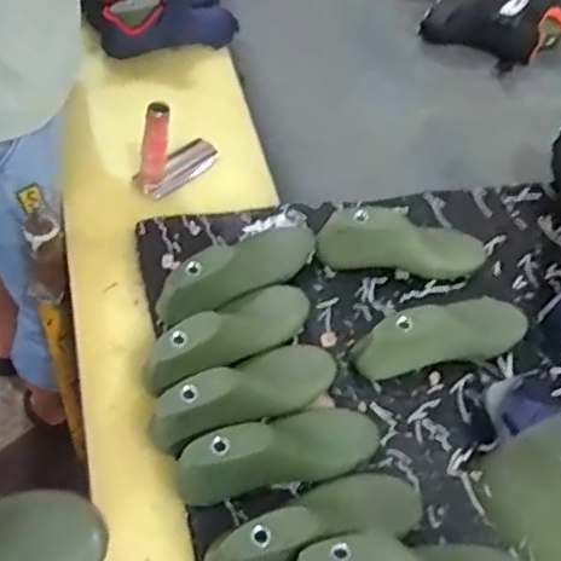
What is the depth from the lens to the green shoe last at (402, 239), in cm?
79.7
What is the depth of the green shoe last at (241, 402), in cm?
66.9
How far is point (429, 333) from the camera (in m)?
0.694
